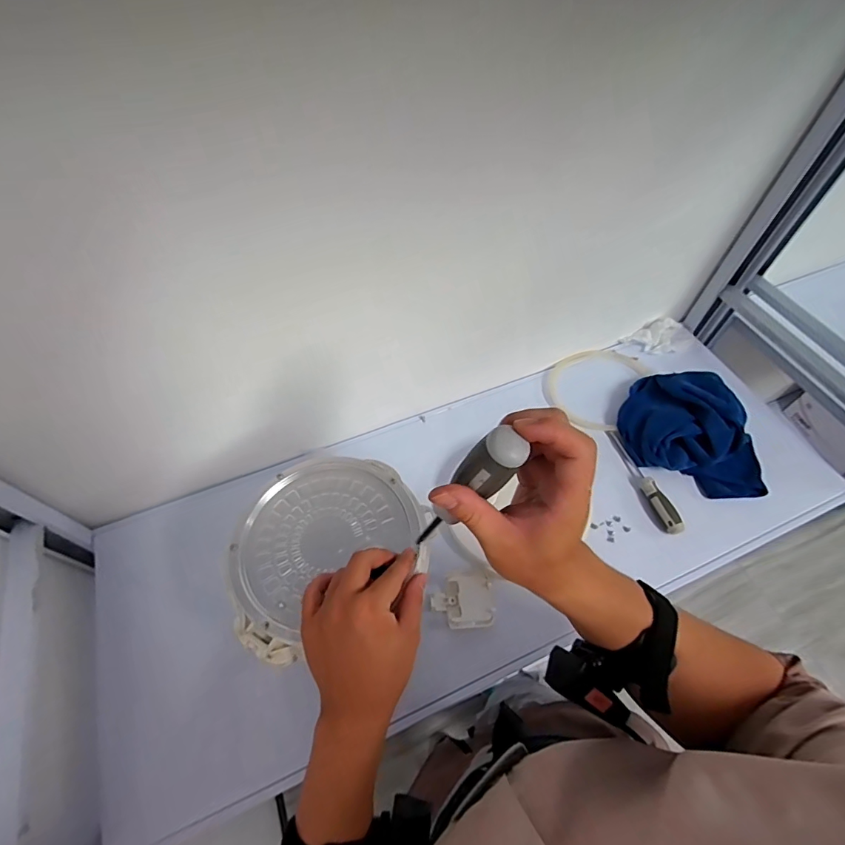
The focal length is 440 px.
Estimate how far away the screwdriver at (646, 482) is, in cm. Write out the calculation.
Edges: (615, 432), (674, 534)
Real size across the line of sight ~ 18.5 cm
Size in pixels = sqrt((674 - 615)**2 + (534 - 432)**2) = 118 px
Depth = focal length * real size / size in pixels = 440 * 18.5 / 118 = 69.0 cm
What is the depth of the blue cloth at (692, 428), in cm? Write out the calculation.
Edges: (618, 435), (750, 435)
Real size across the line of sight ~ 20.9 cm
Size in pixels = 750 - 618 = 132 px
Depth = focal length * real size / size in pixels = 440 * 20.9 / 132 = 69.7 cm
